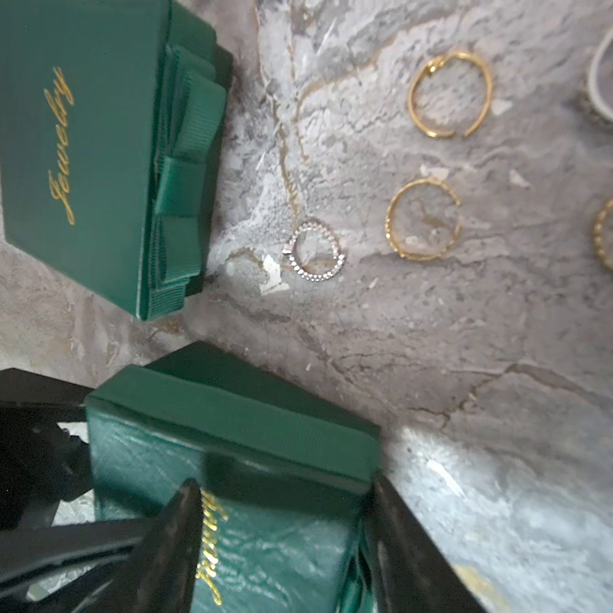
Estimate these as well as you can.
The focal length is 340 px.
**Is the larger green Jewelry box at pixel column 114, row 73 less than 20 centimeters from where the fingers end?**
yes

